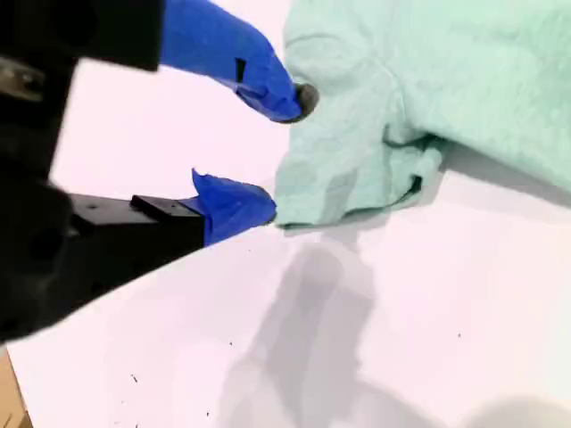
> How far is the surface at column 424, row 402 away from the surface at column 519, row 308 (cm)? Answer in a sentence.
As the crow flies, the surface at column 424, row 402 to the surface at column 519, row 308 is 4.6cm.
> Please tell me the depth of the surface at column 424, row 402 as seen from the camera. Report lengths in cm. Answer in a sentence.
The z-distance from the camera to the surface at column 424, row 402 is 12.8cm.
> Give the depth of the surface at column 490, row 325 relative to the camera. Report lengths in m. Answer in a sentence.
Relative to the camera, the surface at column 490, row 325 sits at a depth of 0.122m.
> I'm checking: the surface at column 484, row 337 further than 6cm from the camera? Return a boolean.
true
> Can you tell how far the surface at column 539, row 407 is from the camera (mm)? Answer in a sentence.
The surface at column 539, row 407 appears at a camera distance of 107mm.
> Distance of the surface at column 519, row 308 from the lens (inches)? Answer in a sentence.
The camera is separated from the surface at column 519, row 308 by 4.6in.
